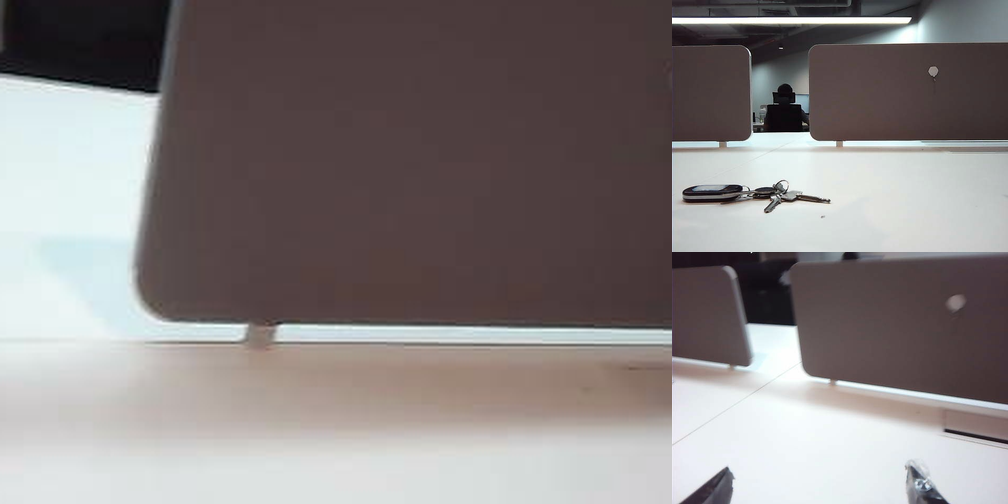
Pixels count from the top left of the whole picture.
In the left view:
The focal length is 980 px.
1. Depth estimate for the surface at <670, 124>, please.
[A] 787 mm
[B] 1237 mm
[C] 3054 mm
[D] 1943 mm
A
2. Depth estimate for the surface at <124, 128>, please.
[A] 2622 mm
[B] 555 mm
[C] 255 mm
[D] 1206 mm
D
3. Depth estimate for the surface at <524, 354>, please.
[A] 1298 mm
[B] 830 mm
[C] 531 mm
B
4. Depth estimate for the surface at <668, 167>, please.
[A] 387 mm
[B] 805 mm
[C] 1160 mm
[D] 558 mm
B
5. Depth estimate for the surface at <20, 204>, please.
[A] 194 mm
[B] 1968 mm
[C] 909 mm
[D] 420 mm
C
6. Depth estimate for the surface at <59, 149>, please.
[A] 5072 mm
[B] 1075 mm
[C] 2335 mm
B
